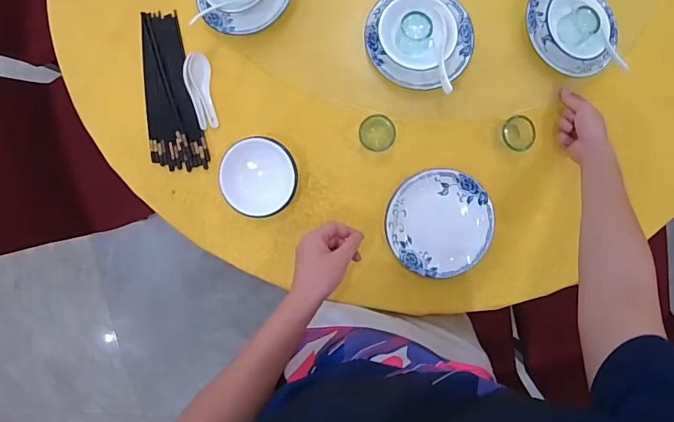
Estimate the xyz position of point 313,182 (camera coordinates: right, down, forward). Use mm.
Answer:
(-36, -45, 711)

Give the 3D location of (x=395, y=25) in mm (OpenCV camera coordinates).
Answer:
(84, -262, 614)

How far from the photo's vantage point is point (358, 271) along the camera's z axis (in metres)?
0.71

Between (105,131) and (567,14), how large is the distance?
2.619ft

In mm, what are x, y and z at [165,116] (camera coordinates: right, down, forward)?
(-285, -150, 718)

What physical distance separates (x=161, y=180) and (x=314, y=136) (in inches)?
10.62

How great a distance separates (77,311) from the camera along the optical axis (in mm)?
1615

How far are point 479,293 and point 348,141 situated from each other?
321mm

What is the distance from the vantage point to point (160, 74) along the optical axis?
0.71 m

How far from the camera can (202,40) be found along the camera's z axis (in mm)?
696

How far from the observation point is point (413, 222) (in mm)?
688

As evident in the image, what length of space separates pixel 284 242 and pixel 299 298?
0.19 m

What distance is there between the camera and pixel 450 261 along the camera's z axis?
0.69 m

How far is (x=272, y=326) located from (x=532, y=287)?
43.7cm

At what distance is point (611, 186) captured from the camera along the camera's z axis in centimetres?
49.8

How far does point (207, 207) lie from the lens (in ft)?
2.41

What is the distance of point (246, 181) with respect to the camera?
0.67 m

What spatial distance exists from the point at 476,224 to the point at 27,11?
1.20 meters
